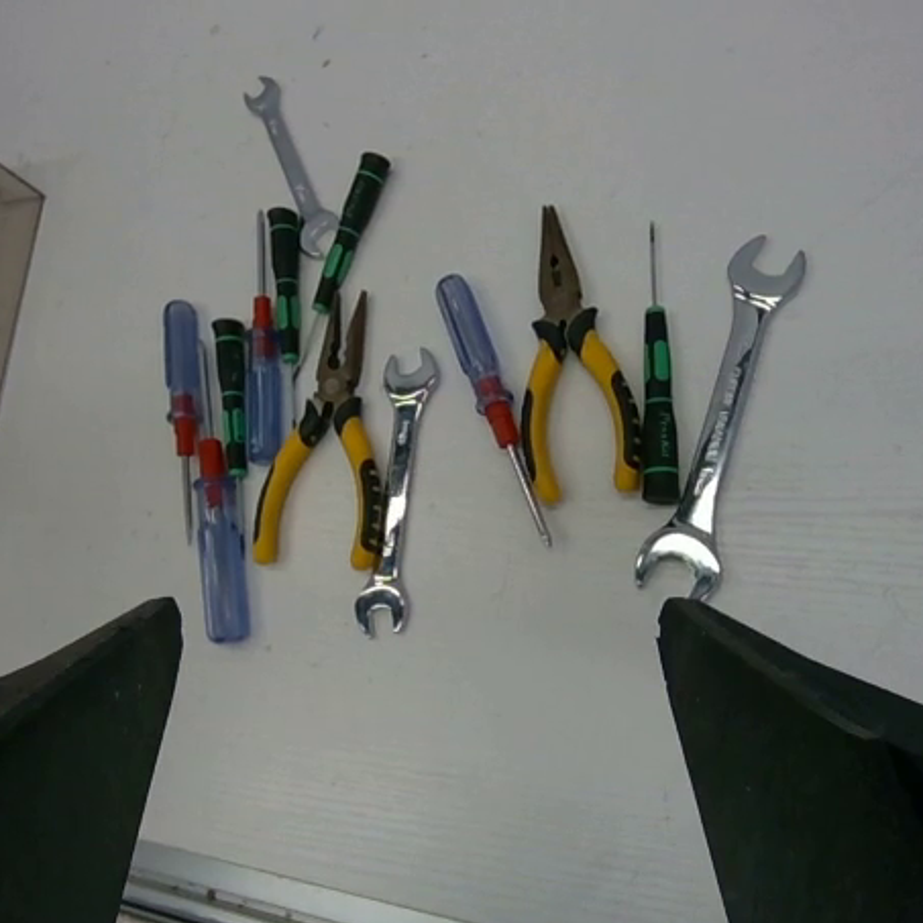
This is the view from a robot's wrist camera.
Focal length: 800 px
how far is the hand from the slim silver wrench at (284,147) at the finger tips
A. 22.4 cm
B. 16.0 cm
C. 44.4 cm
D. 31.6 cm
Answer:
C
